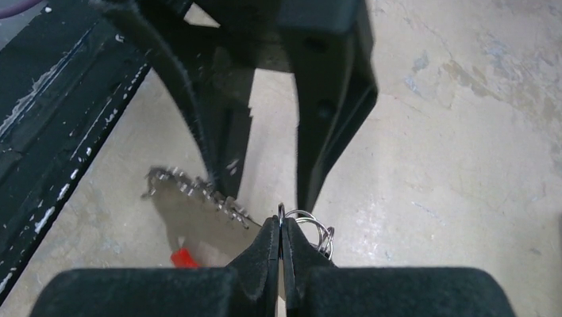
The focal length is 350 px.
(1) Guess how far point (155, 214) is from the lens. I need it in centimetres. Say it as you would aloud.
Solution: twenty-five centimetres
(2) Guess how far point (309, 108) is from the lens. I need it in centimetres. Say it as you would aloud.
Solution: thirteen centimetres
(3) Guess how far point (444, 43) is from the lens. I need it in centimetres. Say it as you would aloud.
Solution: forty-one centimetres
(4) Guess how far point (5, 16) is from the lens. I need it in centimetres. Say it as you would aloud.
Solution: thirty-one centimetres
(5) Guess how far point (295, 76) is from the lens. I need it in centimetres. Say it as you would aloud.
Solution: twelve centimetres
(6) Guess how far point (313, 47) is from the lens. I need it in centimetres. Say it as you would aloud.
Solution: ten centimetres
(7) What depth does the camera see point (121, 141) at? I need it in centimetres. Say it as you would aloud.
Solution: twenty-seven centimetres
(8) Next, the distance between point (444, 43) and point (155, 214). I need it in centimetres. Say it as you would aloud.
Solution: thirty-seven centimetres
